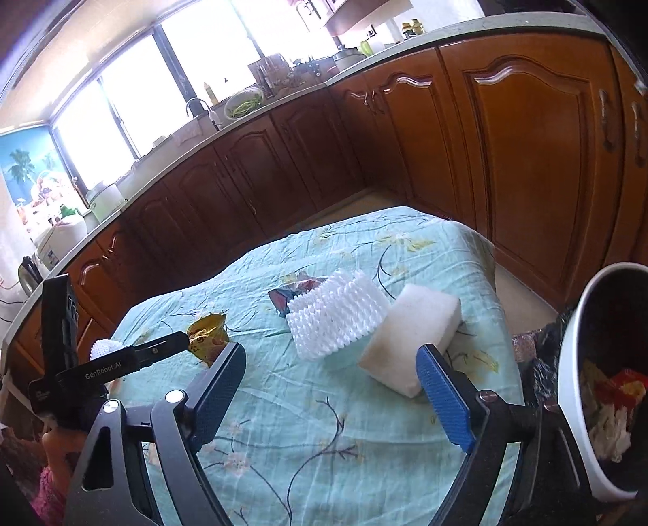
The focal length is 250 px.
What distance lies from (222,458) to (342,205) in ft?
4.893

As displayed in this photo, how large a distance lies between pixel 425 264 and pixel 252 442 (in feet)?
0.791

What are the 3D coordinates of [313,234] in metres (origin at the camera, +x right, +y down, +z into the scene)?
(-0.032, -0.091, 0.519)

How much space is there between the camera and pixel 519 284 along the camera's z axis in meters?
0.626

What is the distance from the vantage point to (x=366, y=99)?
860 millimetres

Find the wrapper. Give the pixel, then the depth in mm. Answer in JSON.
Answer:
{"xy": [209, 336], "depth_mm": 245}

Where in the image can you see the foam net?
(336,314)

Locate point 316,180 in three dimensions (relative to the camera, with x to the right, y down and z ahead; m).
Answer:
(-0.074, -0.578, 1.396)

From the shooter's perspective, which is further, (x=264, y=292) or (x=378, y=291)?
(x=264, y=292)

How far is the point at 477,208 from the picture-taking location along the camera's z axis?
669 millimetres

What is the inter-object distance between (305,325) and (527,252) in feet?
2.229

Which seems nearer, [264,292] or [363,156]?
[264,292]

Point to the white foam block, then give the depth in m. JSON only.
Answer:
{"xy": [413, 336], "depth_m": 0.165}

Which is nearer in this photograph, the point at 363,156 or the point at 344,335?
the point at 344,335

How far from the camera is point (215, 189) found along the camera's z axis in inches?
49.14

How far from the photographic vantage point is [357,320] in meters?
0.183

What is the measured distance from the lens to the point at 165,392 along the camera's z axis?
0.260 meters

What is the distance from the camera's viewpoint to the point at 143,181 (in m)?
1.435

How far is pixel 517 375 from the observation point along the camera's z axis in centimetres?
13.2

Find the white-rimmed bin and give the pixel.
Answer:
(571, 372)

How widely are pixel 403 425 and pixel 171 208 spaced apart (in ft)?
5.005
